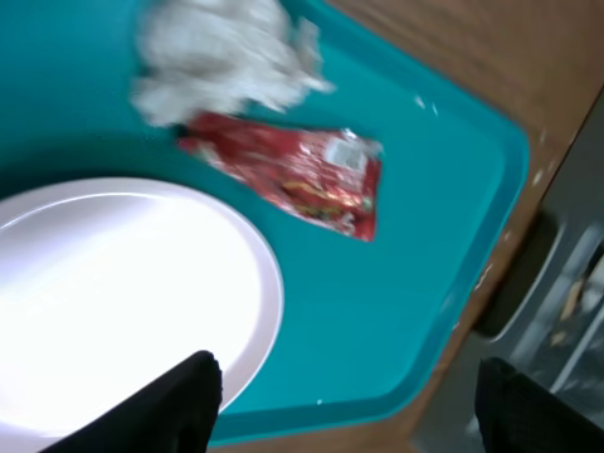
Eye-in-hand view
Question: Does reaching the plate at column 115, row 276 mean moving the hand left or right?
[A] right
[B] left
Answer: [B]

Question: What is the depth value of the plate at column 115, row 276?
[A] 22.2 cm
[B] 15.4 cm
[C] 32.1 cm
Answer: [A]

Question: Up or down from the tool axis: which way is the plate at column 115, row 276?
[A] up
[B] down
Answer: [B]

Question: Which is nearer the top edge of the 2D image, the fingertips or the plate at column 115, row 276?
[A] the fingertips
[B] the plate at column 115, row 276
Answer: [B]

